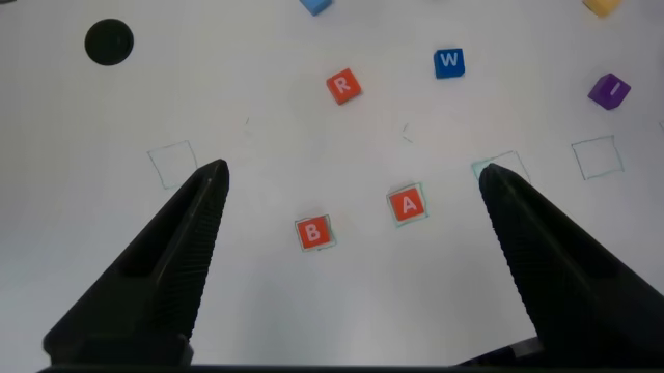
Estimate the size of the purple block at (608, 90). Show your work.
True span: about 3.4 cm
Endpoints: (596, 82), (622, 100)
Span in pixels = sqrt((622 - 596)^2 + (100 - 82)^2) = 32 px
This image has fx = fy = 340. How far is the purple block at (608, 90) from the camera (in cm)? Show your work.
Distance from the camera = focal length * true span / span in pixels = 340 * 3.4 / 32 = 36.1 cm
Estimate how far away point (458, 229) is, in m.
0.385
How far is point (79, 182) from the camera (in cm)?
38.8
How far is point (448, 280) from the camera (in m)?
0.380
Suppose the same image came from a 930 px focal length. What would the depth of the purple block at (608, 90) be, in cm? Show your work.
Distance from the camera = focal length * true span / span in pixels = 930 * 3.4 / 32 = 98.8 cm
